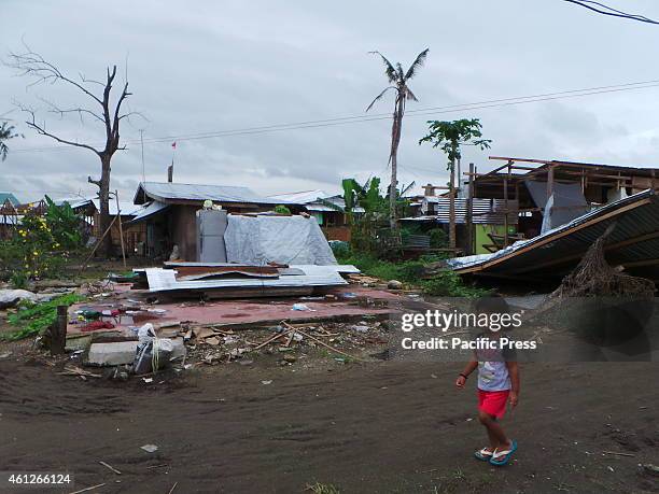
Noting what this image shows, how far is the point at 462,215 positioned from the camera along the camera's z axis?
750 inches

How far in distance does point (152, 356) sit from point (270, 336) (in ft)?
5.44

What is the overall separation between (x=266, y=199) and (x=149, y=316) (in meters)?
12.5

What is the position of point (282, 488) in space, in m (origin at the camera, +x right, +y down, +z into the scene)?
(-0.28, 1.44, 3.07)

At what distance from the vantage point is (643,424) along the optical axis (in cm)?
418

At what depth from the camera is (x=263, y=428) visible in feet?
13.1

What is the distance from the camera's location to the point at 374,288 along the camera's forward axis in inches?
463

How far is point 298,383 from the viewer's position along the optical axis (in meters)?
5.24

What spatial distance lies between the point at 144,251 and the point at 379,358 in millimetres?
18297

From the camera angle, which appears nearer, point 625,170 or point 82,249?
point 625,170

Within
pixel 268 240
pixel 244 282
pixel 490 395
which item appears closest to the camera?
pixel 490 395

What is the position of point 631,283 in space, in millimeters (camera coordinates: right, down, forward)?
(4717, 572, 8008)

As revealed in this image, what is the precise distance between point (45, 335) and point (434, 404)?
4.69 meters

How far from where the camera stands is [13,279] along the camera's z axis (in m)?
12.1

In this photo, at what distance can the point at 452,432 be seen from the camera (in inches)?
155

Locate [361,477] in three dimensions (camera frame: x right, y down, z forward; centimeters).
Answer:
(20, 144, 320)

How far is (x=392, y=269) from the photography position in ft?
46.6

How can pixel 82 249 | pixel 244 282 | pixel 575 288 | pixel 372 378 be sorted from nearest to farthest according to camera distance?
pixel 372 378, pixel 575 288, pixel 244 282, pixel 82 249

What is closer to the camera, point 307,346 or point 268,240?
point 307,346

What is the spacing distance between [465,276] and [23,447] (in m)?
10.2

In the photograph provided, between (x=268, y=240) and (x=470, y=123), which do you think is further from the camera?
(x=470, y=123)

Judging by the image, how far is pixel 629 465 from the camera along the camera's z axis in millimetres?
3447

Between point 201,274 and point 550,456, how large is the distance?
717 cm
